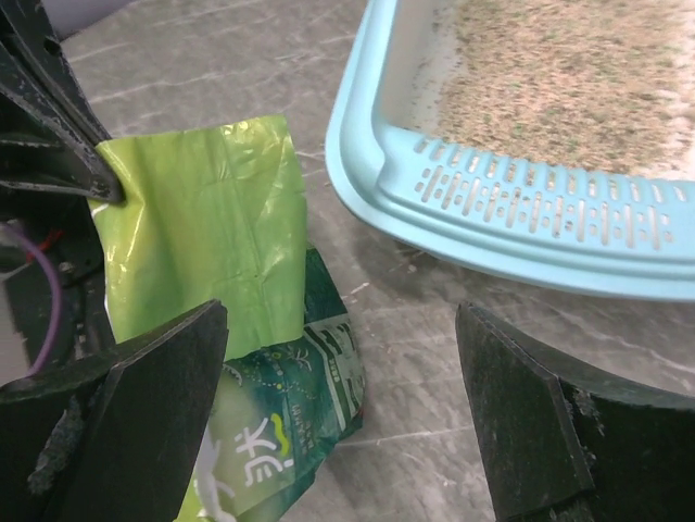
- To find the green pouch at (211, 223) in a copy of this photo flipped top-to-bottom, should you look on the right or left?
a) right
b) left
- b)
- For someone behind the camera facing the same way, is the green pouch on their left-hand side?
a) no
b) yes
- b)
